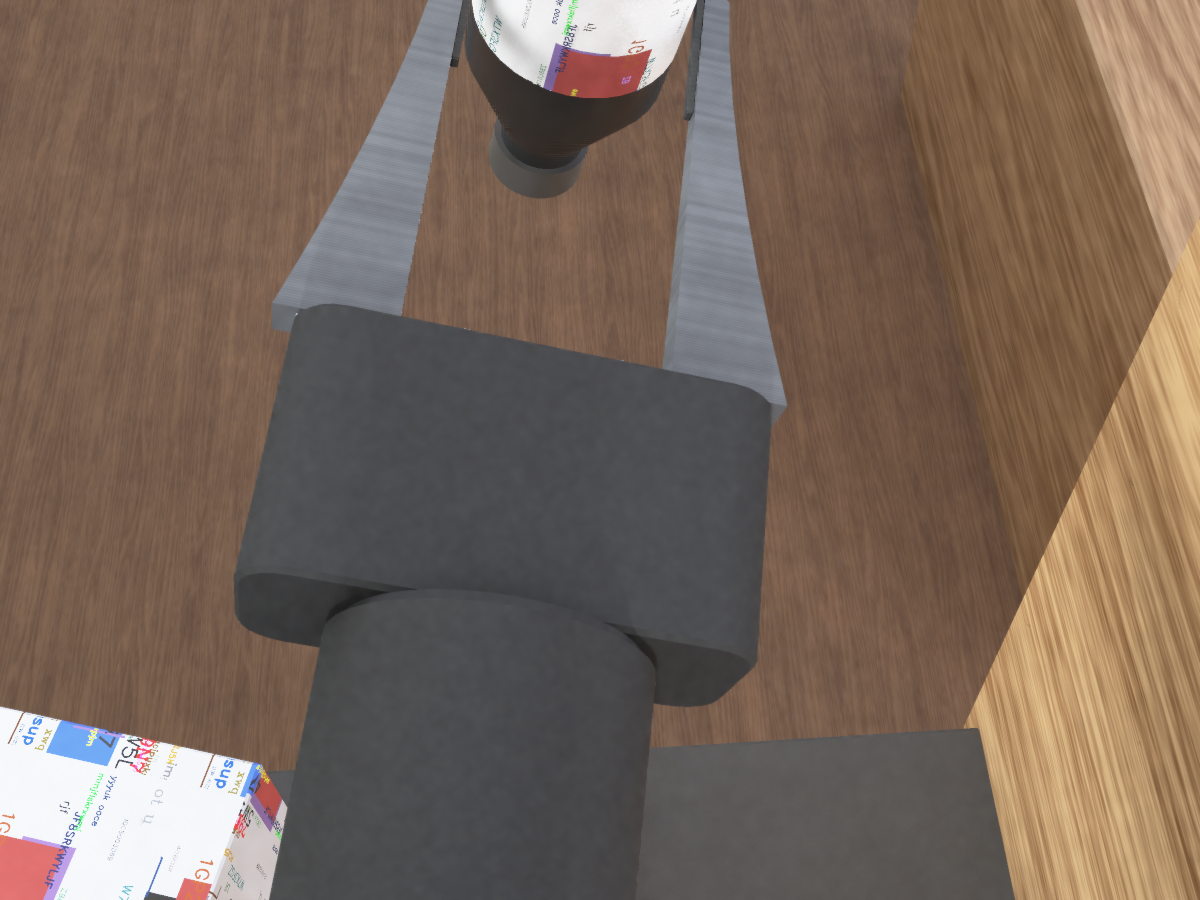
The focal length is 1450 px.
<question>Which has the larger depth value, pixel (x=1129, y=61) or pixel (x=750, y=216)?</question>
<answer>pixel (x=750, y=216)</answer>
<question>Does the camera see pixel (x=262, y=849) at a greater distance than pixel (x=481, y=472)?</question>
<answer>Yes.</answer>
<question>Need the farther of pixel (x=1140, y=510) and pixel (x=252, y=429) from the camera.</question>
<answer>pixel (x=252, y=429)</answer>
